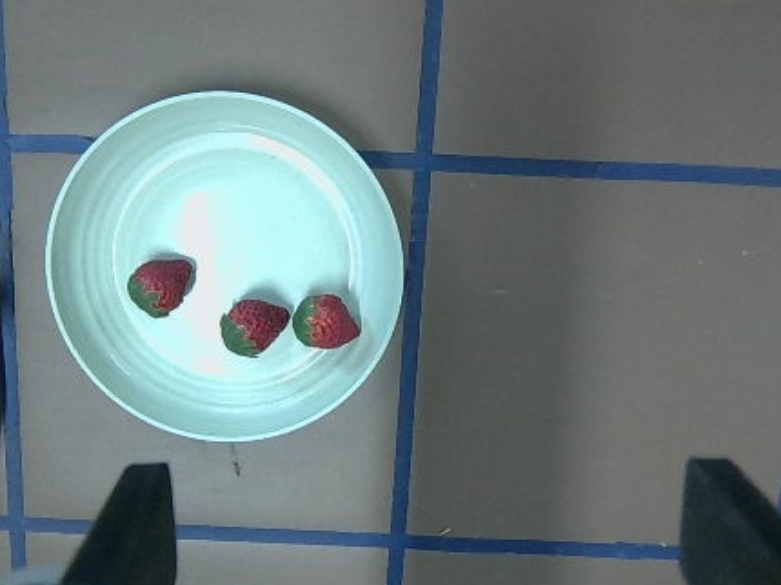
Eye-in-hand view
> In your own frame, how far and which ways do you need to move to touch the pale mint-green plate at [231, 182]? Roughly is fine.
left 9 cm, up 2 cm and forward 33 cm
